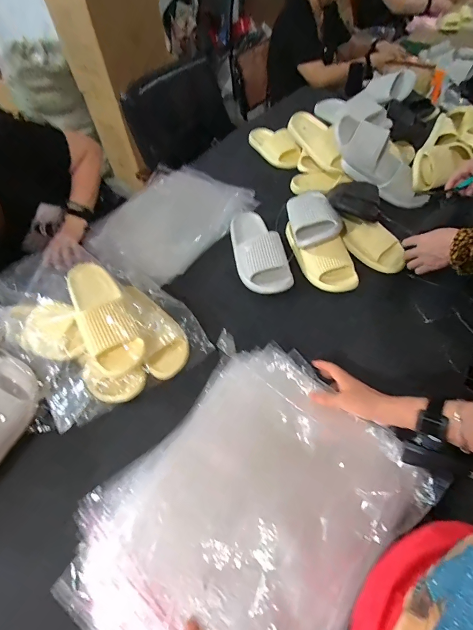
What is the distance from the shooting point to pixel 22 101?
7.327ft

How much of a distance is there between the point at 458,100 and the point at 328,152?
94.9 centimetres

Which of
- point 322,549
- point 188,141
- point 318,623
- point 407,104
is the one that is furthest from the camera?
point 188,141

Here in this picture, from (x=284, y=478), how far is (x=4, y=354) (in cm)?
52.0

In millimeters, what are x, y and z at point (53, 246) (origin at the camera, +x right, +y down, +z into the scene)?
(-474, -178, 875)

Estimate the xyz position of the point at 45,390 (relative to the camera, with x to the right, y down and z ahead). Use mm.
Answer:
(-350, 139, 619)

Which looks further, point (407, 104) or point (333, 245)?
point (407, 104)

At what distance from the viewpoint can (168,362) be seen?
0.668 m

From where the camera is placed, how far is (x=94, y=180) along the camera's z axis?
959mm

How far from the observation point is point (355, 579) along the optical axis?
0.410m

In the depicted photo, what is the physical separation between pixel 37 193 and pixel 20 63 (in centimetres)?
179.4

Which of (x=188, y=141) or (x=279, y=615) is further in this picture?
(x=188, y=141)

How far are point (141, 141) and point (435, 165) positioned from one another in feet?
4.020

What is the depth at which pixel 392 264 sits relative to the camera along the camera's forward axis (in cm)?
80.5

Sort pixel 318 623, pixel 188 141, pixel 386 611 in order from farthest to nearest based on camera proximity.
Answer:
pixel 188 141
pixel 318 623
pixel 386 611

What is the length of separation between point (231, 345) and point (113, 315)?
0.217m

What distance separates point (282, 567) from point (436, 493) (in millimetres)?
230

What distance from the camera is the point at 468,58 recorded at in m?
1.770

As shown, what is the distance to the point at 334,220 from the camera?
76.9cm

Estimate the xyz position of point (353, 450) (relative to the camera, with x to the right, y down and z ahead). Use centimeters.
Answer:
(17.5, 20.2, 50.5)

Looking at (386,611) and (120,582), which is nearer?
(386,611)

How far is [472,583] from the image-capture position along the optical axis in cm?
19.5

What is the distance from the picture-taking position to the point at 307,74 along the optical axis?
5.620 ft
